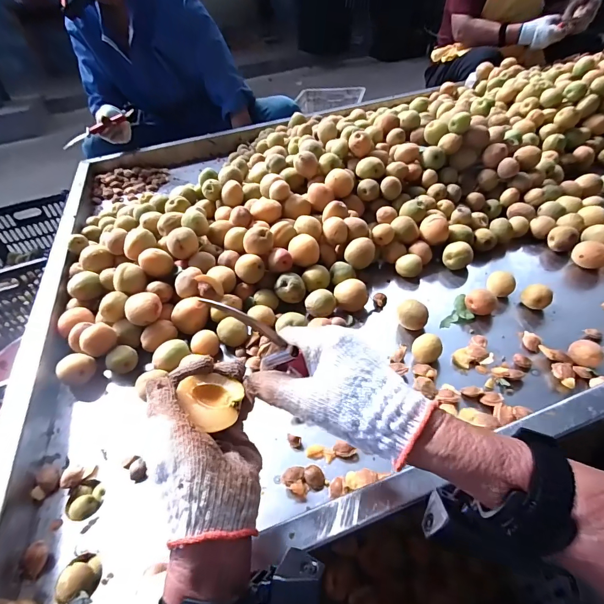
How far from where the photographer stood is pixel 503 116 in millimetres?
739

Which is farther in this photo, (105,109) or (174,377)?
(105,109)

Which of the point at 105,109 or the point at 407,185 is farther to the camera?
the point at 105,109

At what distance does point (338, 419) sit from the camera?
0.227 meters

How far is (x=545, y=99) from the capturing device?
2.501 ft

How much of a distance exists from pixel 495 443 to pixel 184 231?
1.498 feet

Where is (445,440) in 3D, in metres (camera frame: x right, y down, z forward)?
(0.087, 0.084, 0.215)

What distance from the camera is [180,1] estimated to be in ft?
3.035

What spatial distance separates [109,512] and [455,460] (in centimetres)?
33.5

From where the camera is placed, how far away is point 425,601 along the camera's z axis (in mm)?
536

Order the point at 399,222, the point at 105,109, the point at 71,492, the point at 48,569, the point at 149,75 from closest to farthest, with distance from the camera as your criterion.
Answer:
the point at 48,569
the point at 71,492
the point at 399,222
the point at 105,109
the point at 149,75

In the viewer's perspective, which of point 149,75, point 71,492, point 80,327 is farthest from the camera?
point 149,75

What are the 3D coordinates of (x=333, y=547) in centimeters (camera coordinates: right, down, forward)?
(5.6, 43.3, 62.9)

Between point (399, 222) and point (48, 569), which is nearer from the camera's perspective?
point (48, 569)

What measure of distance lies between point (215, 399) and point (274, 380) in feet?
0.218

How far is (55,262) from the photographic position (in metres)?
0.596

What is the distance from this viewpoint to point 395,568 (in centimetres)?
57.9

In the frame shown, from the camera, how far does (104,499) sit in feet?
1.182

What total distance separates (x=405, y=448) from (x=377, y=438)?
0.017 m

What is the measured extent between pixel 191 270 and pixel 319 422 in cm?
34.2

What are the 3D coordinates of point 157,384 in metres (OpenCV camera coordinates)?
(-0.109, 0.062, 0.267)

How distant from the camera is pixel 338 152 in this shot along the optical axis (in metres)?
0.666

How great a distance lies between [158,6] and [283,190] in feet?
2.452
